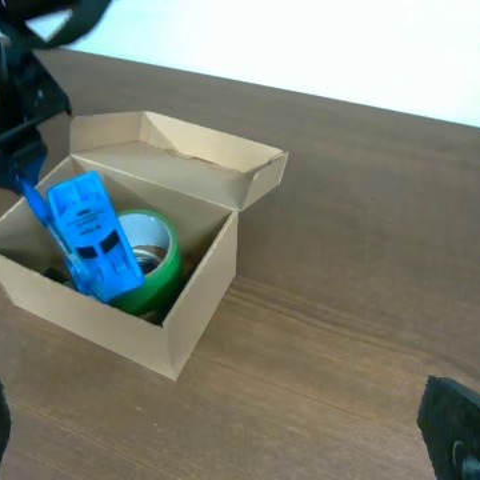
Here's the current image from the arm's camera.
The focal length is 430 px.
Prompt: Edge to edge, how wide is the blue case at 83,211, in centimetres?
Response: Looks like 4.6 centimetres.

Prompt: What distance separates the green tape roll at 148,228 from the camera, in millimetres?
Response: Looks like 432 millimetres.

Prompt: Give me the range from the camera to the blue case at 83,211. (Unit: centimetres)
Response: It's about 39.5 centimetres away.

